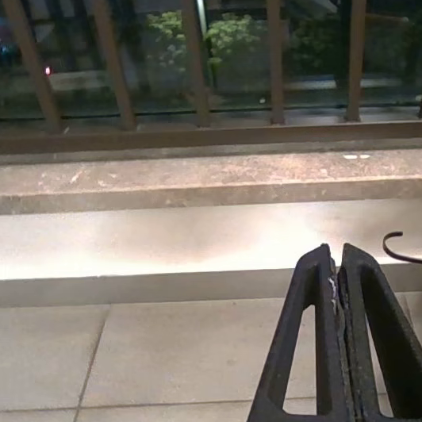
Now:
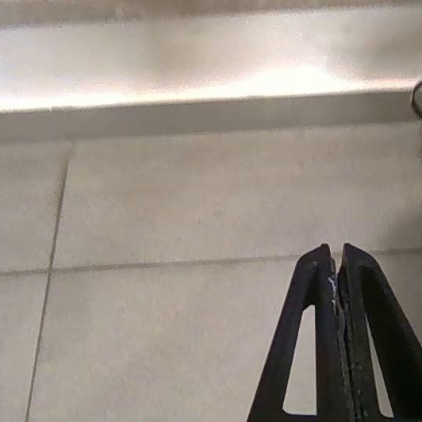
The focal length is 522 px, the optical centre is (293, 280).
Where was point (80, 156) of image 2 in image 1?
[116, 316]
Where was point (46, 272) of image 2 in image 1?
[74, 409]
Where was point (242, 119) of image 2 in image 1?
[253, 287]
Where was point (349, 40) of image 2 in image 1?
[340, 225]
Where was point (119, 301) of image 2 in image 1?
out of view
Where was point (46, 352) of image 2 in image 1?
out of view
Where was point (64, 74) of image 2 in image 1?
[115, 249]
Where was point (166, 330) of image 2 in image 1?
out of view
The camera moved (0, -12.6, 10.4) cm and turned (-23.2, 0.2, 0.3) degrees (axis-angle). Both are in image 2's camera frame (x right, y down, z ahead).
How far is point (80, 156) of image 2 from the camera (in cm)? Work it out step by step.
In image 1: (116, 316)
Lens distortion: small
With the camera's turn undone = (116, 316) rotated by (23.2, -0.2, -0.3) degrees = (104, 99)
Disparity in y = 99 - 156 = -57 px
Pixels from centre = 99 - 280 = -181 px
Depth = (focal length * move down - pixels from centre * move ahead) / disparity = (522 * (-12.6) - (-181) * 10.4) / (-57) = (-6577.2 - (-1882.4)) / (-57) = -4694.8 / (-57) = 82.4 cm
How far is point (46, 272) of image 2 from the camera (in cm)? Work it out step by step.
In image 1: (74, 409)
Lens distortion: small
With the camera's turn undone = (74, 409) rotated by (23.2, -0.2, -0.3) degrees = (76, 196)
Disparity in y = 196 - 272 = -76 px
Pixels from centre = 196 - 280 = -84 px
Depth = (focal length * move down - pixels from centre * move ahead) / disparity = (522 * (-12.6) - (-84) * 10.4) / (-76) = (-6577.2 - (-873.6)) / (-76) = -5703.6 / (-76) = 75.0 cm
